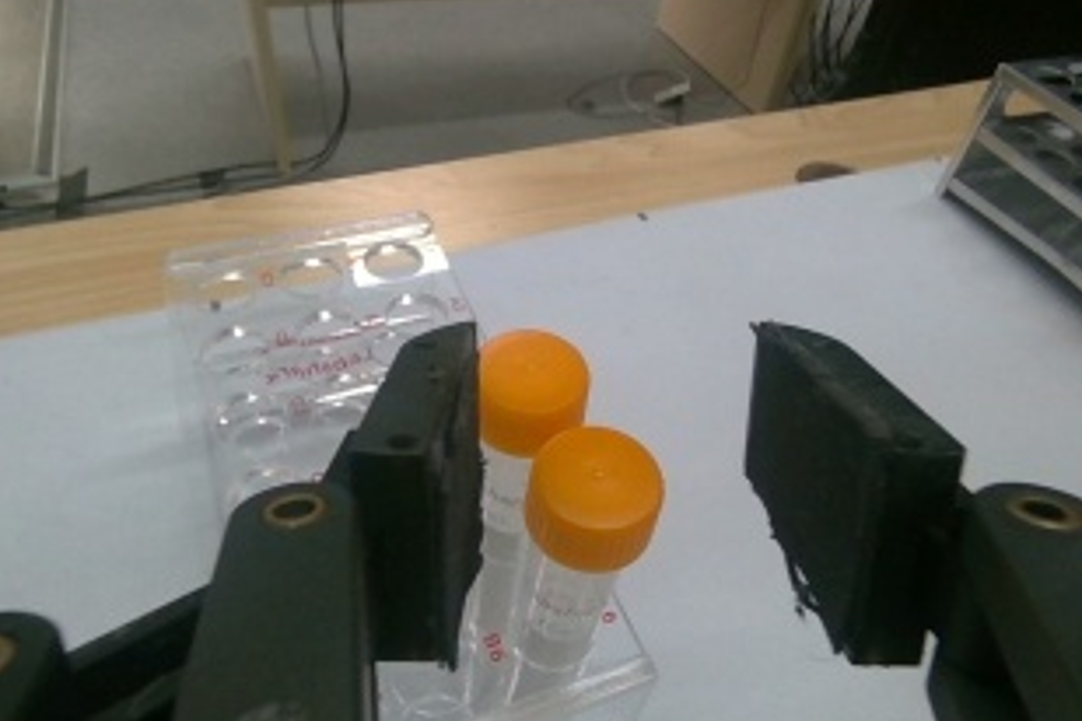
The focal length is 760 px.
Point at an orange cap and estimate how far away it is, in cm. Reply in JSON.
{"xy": [593, 505], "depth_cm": 11.3}
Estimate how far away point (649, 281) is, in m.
0.339
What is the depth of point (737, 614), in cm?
23.3
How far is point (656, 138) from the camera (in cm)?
46.8
